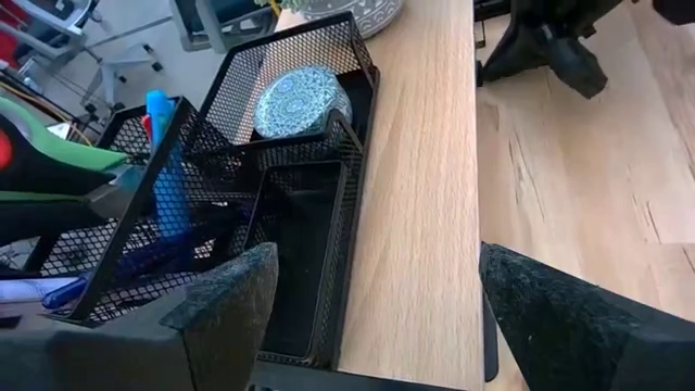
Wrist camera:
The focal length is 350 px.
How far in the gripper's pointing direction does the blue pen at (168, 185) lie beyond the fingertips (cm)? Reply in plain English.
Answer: Along where the gripper points, the separation between its tips and the blue pen at (168, 185) is 5.4 cm.
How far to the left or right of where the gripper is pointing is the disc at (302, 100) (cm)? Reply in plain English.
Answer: Measured sideways from the fingers, the position of the disc at (302, 100) is 4.1 cm left.
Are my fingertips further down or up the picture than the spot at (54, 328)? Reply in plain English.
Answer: The fingertips are further up in the picture.
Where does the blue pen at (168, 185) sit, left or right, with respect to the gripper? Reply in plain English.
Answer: With respect to the fingers, the blue pen at (168, 185) is located on the left.
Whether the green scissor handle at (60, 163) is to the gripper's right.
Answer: No
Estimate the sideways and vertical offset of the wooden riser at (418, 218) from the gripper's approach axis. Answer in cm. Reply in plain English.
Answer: In gripper coordinates, pointing the fingers straight at the wooden riser at (418, 218) calls for a shift of 2.8 cm right and 2.2 cm down.
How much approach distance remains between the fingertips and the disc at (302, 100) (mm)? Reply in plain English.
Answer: The axial distance from the jaws to the disc at (302, 100) is 132 mm.
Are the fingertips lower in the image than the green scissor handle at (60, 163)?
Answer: Yes.
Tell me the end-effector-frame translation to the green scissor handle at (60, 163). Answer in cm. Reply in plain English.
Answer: The fingertips will meet the green scissor handle at (60, 163) after a gripper-frame move of 12.9 cm left, 2.0 cm up and 4.2 cm forward.
